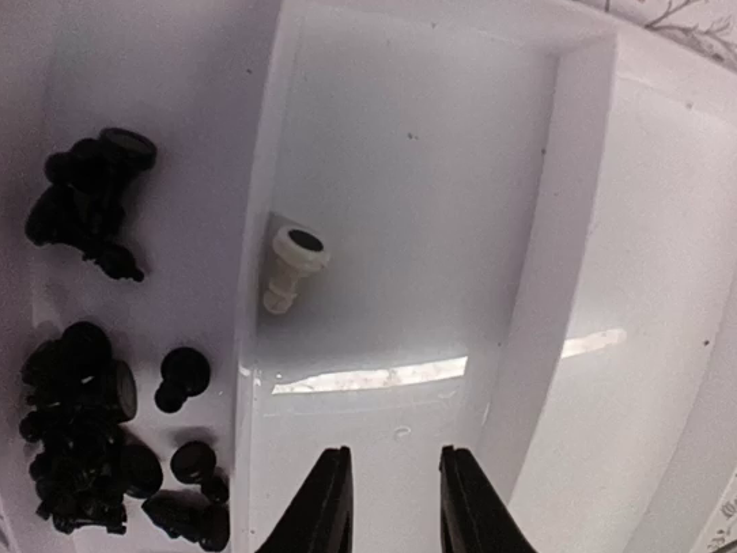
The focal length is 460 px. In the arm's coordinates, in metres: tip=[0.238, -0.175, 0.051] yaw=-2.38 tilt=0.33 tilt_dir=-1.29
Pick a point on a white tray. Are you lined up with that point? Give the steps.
White tray: at (374, 97)
Spot straight below the gripper: (374, 377)
Offset right in the image ≈ 0.002 m
Offset up in the image ≈ 0.084 m
Image right, in the arm's axes = (cos(yaw), sin(yaw)) = (cos(-2.38), sin(-2.38)) = (-0.724, -0.690)
Image up, in the arm's axes = (-sin(yaw), cos(yaw)) = (0.690, -0.724)
Move = offset right · image right + offset up · image up = 0.002 · (-0.724, -0.690) + 0.084 · (0.690, -0.724) = (0.057, -0.062) m
New position = tip + move = (0.238, -0.175) + (0.057, -0.062) = (0.295, -0.237) m
Distance to move = √(0.057² + (-0.062)²) = 0.084 m
Lined up (within 0.02 m)? 0.084 ≥ 0.02, so no
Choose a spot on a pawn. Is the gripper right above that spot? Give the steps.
Pawn: at (184, 367)
Spot straight below the gripper: (374, 377)
Offset right in the image ≈ -0.056 m
Offset up in the image ≈ 0.008 m
Image right, in the arm's axes = (cos(yaw), sin(yaw)) = (cos(-2.38), sin(-2.38)) = (-0.724, -0.690)
Image up, in the arm's axes = (-sin(yaw), cos(yaw)) = (0.690, -0.724)
Move = offset right · image right + offset up · image up = -0.056 · (-0.724, -0.690) + 0.008 · (0.690, -0.724) = (0.046, 0.033) m
New position = tip + move = (0.238, -0.175) + (0.046, 0.033) = (0.284, -0.142) m
Distance to move = √(0.046² + 0.033²) = 0.057 m
Lined up (within 0.02 m)? 0.057 ≥ 0.02, so no
